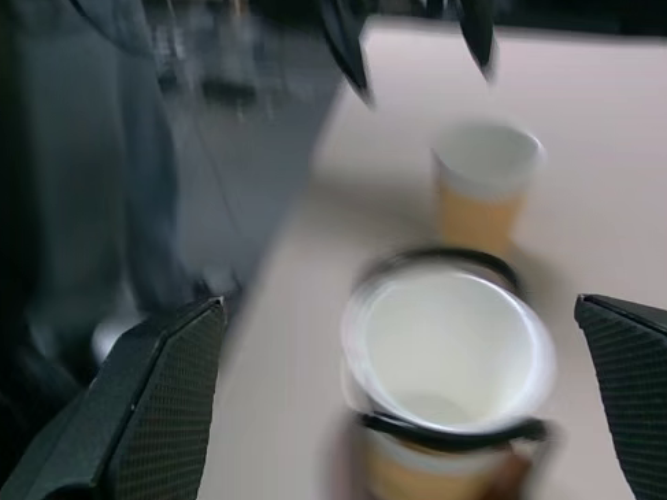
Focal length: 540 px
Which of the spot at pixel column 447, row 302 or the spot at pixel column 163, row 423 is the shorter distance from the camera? spot at pixel column 163, row 423
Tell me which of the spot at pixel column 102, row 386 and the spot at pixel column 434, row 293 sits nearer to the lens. spot at pixel column 102, row 386
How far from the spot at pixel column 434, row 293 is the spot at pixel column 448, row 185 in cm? 13.8
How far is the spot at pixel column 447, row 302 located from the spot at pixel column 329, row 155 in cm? 28.9
